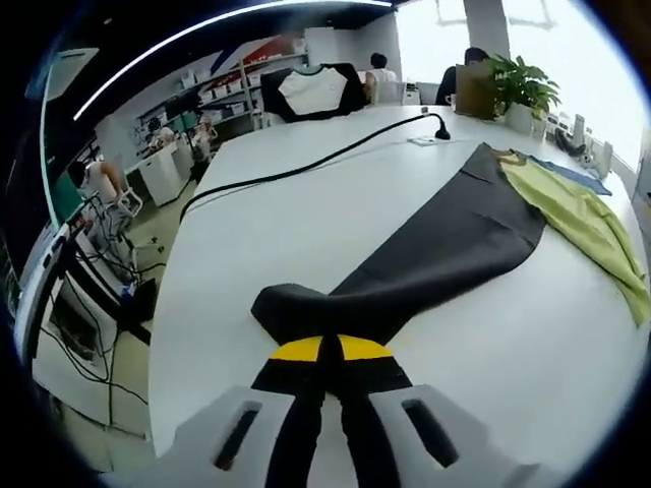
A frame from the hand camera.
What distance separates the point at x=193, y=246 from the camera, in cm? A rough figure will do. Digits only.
22
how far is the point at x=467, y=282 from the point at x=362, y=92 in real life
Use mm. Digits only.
1022
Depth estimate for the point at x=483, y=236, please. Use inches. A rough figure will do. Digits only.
6
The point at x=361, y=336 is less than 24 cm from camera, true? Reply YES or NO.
YES
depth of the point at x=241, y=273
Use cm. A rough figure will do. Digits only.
17
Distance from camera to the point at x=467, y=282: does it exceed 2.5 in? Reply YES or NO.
YES
